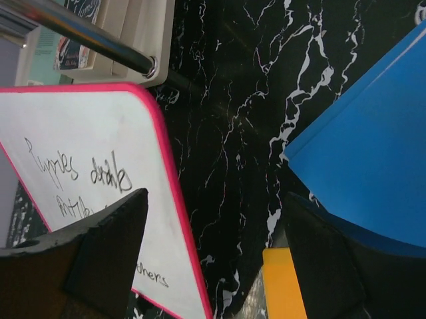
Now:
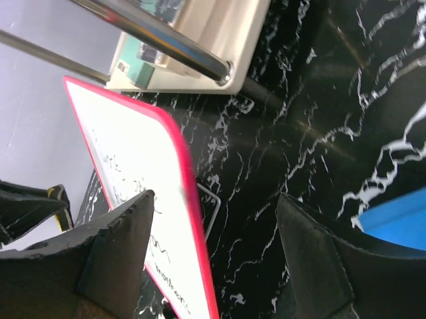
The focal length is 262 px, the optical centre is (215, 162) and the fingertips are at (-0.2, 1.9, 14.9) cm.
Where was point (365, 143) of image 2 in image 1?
[273, 98]
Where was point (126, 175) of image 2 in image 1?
[80, 170]
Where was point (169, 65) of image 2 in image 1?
[95, 67]
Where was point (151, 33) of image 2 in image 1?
[79, 32]
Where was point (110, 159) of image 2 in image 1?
[54, 162]
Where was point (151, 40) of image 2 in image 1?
[81, 39]
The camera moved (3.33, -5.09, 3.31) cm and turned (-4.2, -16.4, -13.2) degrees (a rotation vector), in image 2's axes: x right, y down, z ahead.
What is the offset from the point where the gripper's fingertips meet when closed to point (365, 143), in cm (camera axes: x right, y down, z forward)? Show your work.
In image 1: (273, 98)
Lens distortion: small
Without the rotation = (273, 98) rotated by (4.2, 16.4, 13.2) degrees = (379, 95)
Shift in y = 95 - 143 = -48 px
Pixels from centre = 95 - 162 = -67 px
Depth = (focal length * move down - pixels from centre * move ahead) / shift = (262 * (-5.09) - (-67) * 3.31) / (-48) = (-1333.58 - (-221.77)) / (-48) = -1111.81 / (-48) = 23.2 cm
Right of the camera = (x - centre x) * depth / focal length = (365 - 215) * 23.2 / 262 = 13.3 cm
Down from the camera = (y - centre y) * depth / focal length = (143 - 162) * 23.2 / 262 = -1.7 cm
Offset = (right, down, depth) - fingertips = (13.3, -1.7, 23.2) - (-0.2, 1.9, 14.9) = (13.5, -3.6, 8.3) cm
Is that point where the fingertips would close? no
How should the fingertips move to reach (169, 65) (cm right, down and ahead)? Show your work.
In image 1: (95, 67)
Lens distortion: small
Without the rotation = (95, 67) rotated by (4.2, 16.4, 13.2) degrees = (200, 37)
Shift in x = 200 - 169 = 31 px
Pixels from centre = 200 - 215 = -15 px
Depth = (focal length * move right - pixels from centre * move ahead) / shift = (262 * 3.33 - (-15) * 3.31) / 31 = (872.46 - (-49.65)) / 31 = 922.11 / 31 = 29.7 cm
Right of the camera = (x - centre x) * depth / focal length = (169 - 215) * 29.7 / 262 = -5.2 cm
Down from the camera = (y - centre y) * depth / focal length = (65 - 162) * 29.7 / 262 = -11.0 cm
Offset = (right, down, depth) - fingertips = (-5.2, -11.0, 29.7) - (-0.2, 1.9, 14.9) = (-5.0, -12.9, 14.8) cm
Is that point where the fingertips would close? no
